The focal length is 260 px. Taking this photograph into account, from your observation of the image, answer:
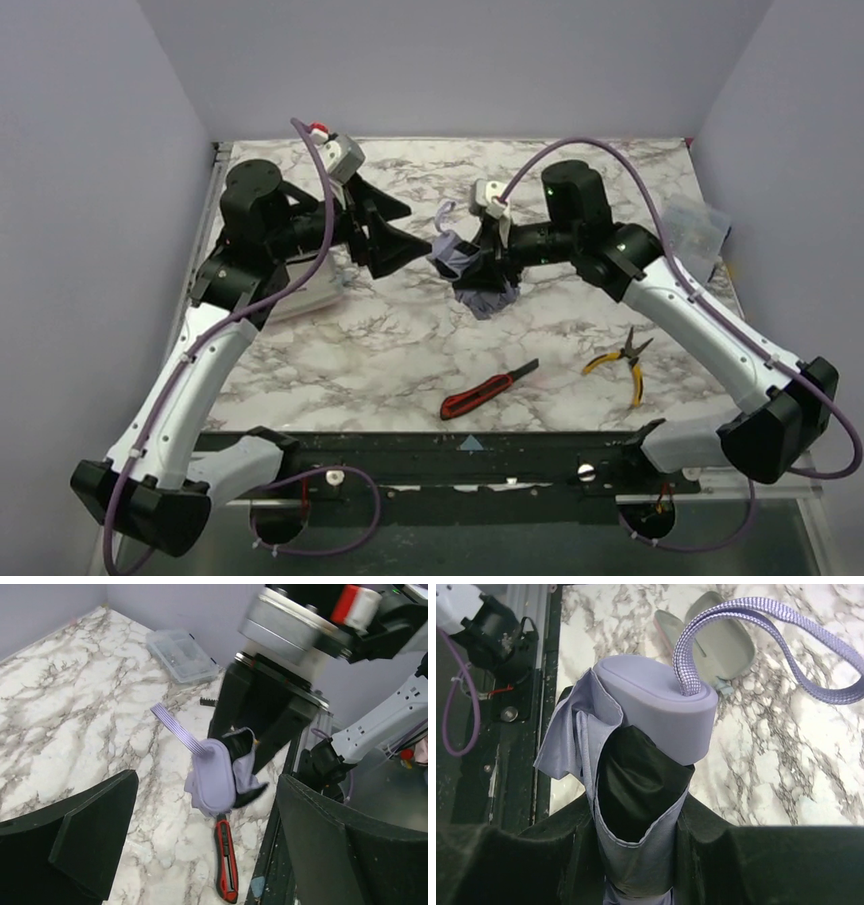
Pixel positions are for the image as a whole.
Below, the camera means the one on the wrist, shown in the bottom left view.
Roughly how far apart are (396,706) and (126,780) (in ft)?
1.591

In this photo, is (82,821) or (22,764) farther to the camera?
(22,764)

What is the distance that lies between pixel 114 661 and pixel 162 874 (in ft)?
1.816

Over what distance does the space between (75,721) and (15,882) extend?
1.892 feet

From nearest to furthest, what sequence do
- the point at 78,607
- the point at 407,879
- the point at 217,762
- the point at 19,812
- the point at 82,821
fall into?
the point at 407,879 → the point at 82,821 → the point at 217,762 → the point at 19,812 → the point at 78,607

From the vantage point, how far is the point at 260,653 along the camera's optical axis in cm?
19.8

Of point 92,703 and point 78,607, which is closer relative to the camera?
point 92,703

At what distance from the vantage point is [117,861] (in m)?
0.123

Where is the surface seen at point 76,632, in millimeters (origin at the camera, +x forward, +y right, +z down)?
(729, -392, -324)

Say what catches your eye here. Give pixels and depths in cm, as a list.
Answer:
- handle (217, 775): 18.8 cm

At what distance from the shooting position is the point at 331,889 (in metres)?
0.079

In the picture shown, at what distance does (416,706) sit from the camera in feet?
1.388

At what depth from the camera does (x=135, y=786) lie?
15.1 centimetres

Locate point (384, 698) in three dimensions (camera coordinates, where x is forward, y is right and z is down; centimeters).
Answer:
(75.6, 49.1, -14.3)

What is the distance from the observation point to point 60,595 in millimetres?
685

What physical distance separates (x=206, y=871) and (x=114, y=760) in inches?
11.27

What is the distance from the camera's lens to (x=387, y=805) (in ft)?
2.289

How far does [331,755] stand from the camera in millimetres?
551
